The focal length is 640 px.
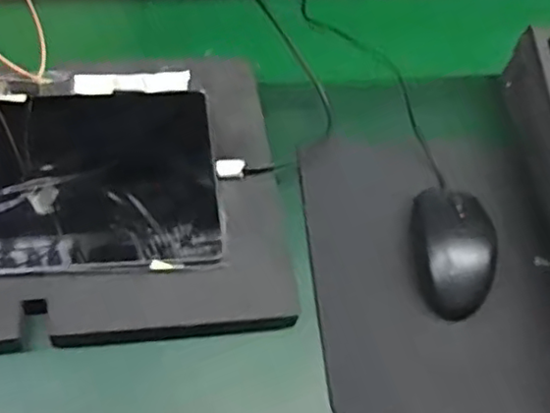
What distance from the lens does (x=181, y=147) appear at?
528 millimetres

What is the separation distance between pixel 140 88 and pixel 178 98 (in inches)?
1.37

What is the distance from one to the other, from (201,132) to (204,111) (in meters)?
0.022

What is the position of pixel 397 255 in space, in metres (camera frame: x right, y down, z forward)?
(0.102, 0.041, 0.557)

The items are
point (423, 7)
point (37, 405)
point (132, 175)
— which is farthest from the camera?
point (423, 7)

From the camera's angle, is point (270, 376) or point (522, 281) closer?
point (270, 376)

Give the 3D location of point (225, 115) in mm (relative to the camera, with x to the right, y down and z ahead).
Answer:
(-43, -78, 543)

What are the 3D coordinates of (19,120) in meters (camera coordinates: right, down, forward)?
(-0.211, -0.071, 0.508)

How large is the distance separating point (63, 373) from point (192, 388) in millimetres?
95

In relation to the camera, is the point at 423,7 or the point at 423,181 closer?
the point at 423,181

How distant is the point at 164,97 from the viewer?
0.552 meters

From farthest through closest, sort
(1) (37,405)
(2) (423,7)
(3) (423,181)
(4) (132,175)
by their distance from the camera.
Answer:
(2) (423,7)
(3) (423,181)
(4) (132,175)
(1) (37,405)

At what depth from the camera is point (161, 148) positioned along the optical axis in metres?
0.526

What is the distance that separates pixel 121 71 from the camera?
569mm

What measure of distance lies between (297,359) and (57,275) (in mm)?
188

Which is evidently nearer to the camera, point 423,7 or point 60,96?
point 60,96

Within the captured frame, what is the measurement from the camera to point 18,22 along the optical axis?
627mm

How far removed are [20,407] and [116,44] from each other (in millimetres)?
378

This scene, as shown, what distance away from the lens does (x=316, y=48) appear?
0.658m

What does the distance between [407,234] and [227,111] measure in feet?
0.608

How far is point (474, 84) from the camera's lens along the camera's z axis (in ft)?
2.150

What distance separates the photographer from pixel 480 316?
532 mm

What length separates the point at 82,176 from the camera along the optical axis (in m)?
0.498
